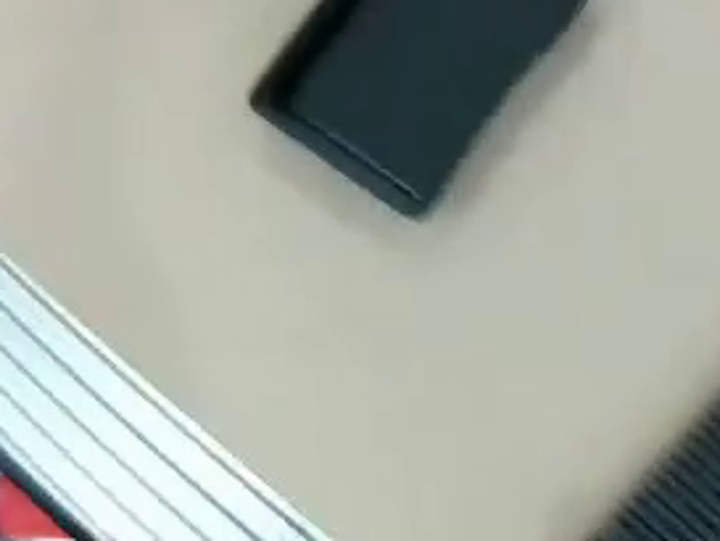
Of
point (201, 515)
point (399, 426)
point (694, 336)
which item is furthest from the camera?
point (201, 515)

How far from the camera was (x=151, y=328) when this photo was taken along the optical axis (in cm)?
62.4

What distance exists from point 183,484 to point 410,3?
419mm

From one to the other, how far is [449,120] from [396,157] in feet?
0.131

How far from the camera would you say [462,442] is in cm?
56.0

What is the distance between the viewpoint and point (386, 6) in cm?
59.5

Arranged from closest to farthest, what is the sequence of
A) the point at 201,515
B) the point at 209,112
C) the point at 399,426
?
the point at 399,426
the point at 209,112
the point at 201,515

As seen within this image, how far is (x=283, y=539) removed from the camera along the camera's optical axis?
72.2 cm

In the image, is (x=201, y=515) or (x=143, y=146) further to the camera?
(x=201, y=515)

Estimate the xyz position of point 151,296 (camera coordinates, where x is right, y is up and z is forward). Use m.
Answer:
(-0.140, -0.016, 0.626)

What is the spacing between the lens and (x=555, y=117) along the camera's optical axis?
22.12 inches

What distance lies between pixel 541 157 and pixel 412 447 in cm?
19.3

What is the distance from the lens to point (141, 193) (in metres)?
0.636

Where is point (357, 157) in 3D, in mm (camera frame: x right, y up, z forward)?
(-2, 71, 586)

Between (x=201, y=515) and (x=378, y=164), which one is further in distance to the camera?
(x=201, y=515)

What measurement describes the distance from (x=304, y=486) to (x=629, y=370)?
0.703ft

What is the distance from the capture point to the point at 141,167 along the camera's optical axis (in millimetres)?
638

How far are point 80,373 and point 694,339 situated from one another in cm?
51.2

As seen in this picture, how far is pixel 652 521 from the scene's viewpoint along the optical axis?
1.640ft

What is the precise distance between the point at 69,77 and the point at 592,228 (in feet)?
1.265

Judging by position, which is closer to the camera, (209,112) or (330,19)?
(330,19)

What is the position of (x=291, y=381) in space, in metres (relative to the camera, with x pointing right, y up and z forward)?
(-0.044, -0.069, 0.593)

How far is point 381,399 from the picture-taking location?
1.891 ft
